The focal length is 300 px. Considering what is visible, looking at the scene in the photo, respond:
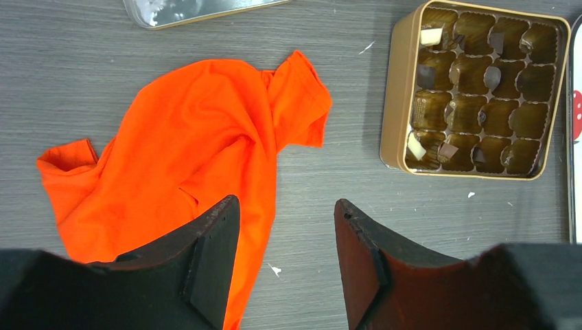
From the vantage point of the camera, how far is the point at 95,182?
1.014 ft

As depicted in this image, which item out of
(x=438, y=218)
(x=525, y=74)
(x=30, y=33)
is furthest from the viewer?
(x=438, y=218)

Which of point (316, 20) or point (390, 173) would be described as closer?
point (316, 20)

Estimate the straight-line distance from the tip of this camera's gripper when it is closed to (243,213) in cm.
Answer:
16.3

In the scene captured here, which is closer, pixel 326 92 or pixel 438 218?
pixel 326 92

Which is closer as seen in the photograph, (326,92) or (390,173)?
(326,92)

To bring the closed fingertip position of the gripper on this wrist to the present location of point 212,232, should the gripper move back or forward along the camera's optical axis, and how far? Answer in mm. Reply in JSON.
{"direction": "back", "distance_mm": 51}

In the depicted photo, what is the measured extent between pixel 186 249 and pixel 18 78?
35.3cm

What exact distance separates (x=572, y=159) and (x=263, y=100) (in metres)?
0.431

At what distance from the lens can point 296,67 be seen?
322 millimetres

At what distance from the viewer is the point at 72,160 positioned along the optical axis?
1.031 feet

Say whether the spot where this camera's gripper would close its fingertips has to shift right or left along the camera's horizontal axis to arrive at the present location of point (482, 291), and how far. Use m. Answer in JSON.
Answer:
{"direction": "right", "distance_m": 0.028}

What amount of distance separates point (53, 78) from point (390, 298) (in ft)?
1.254

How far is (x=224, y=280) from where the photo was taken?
0.114m

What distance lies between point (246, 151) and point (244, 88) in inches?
2.71

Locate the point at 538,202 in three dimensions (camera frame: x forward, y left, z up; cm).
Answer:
(41.7, -35.3, -5.0)

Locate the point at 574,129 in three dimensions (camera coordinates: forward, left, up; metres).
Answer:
(0.401, -0.387, 0.051)

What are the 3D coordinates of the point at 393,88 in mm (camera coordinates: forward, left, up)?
(341, -119, 91)

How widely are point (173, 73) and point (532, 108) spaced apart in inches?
15.87

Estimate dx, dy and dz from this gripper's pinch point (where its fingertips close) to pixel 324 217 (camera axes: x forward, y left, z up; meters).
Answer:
(0.224, -0.045, -0.046)

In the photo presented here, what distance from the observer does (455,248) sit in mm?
408

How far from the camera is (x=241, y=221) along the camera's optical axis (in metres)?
0.300

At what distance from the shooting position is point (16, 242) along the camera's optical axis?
32.4 cm

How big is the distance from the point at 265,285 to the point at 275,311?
3.8 cm

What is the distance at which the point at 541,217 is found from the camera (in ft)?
1.384

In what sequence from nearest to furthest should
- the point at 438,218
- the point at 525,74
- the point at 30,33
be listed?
the point at 30,33 < the point at 525,74 < the point at 438,218

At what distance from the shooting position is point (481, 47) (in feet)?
1.073
